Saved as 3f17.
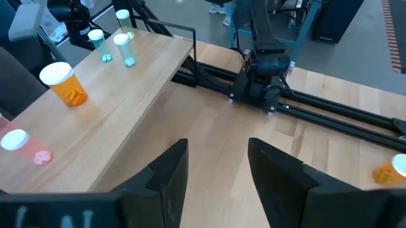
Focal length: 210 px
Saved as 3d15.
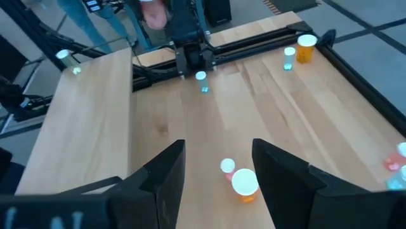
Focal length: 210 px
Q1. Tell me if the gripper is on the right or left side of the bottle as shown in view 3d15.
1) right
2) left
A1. 2)

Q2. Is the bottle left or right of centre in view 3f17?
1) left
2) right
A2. 1)

